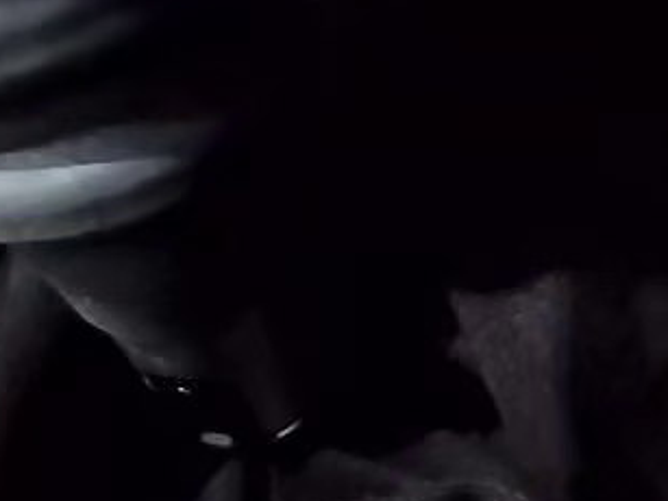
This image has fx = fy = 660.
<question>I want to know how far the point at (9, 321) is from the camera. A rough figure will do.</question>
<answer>About 9cm.</answer>
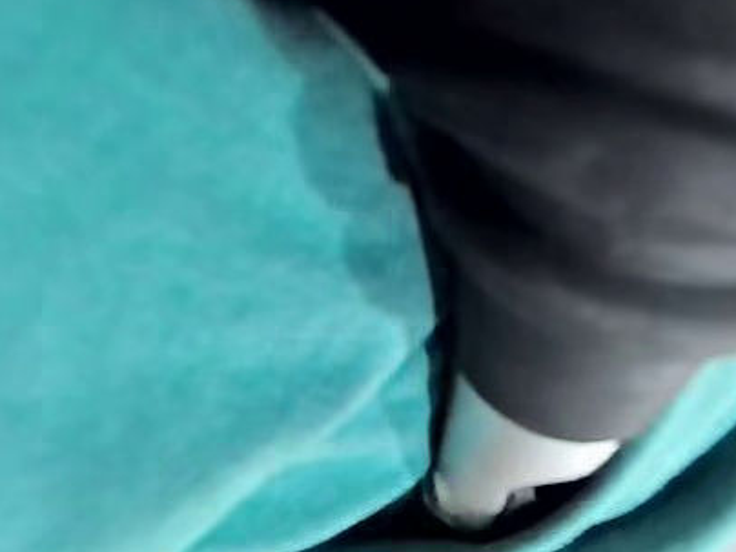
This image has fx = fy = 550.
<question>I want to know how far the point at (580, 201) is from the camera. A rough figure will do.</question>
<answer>About 5cm.</answer>
